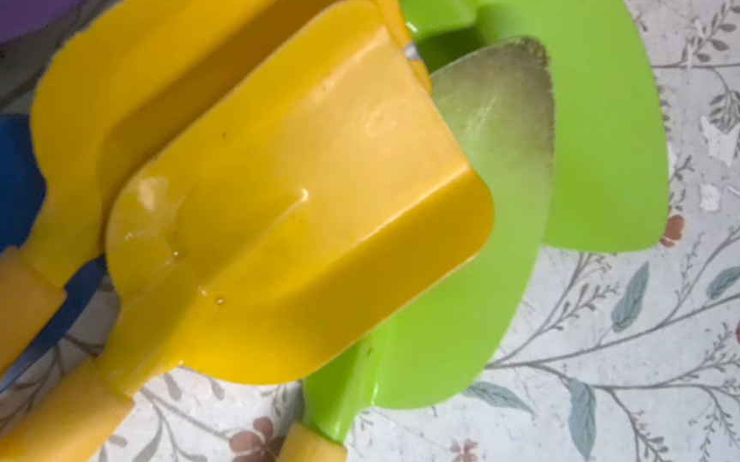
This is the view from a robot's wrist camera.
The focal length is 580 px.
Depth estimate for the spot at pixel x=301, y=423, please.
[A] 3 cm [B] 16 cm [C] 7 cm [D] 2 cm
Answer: [B] 16 cm
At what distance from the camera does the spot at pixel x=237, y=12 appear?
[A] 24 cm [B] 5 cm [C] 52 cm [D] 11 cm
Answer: [D] 11 cm
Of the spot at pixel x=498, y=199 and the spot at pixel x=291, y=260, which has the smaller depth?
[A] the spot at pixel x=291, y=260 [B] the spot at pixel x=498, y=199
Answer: [A] the spot at pixel x=291, y=260
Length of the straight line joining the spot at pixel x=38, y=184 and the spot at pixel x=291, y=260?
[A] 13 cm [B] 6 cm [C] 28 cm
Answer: [B] 6 cm
